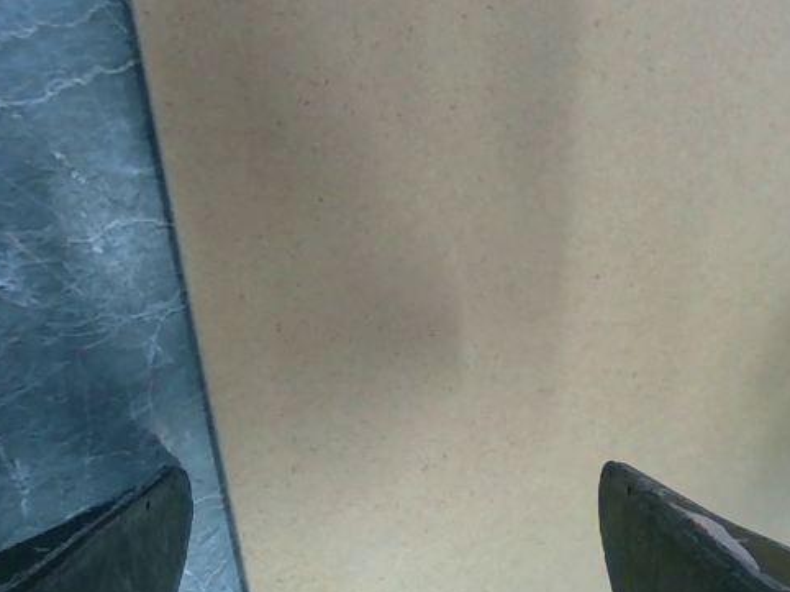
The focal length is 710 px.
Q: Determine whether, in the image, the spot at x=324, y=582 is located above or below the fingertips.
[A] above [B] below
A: B
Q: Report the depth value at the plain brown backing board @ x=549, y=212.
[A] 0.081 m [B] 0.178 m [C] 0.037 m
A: B
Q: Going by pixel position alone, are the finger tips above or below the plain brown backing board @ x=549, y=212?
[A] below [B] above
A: A
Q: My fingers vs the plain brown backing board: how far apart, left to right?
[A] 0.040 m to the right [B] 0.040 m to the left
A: A
